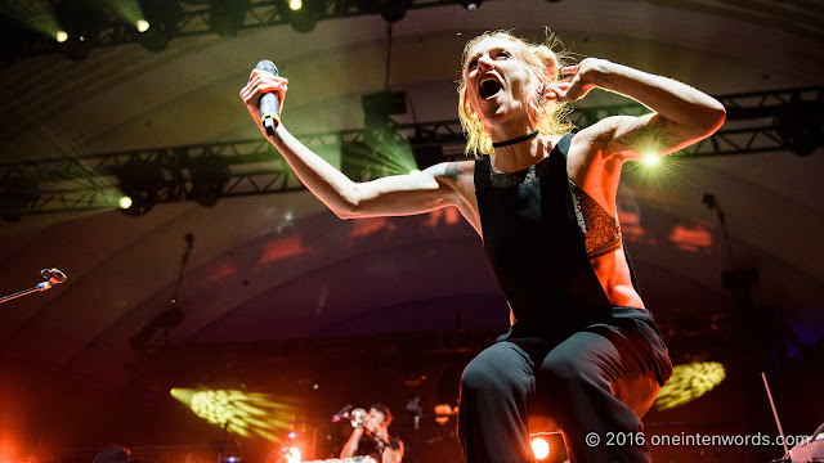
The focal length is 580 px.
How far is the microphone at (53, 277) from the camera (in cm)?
382.6
